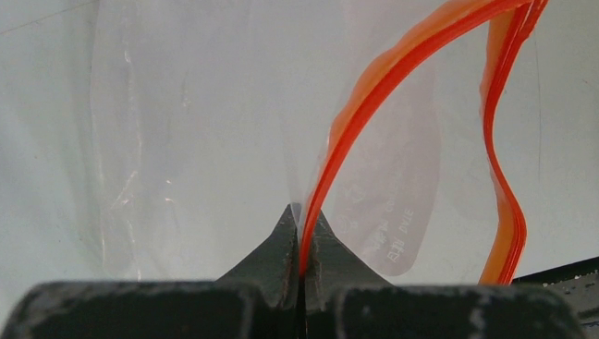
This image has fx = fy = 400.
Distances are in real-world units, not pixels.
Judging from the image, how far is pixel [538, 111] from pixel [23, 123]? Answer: 0.401 m
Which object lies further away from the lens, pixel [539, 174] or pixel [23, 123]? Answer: Pixel [539, 174]
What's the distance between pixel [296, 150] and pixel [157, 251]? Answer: 0.143 m
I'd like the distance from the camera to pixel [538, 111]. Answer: 0.323 m
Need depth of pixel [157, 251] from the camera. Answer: 0.333 m
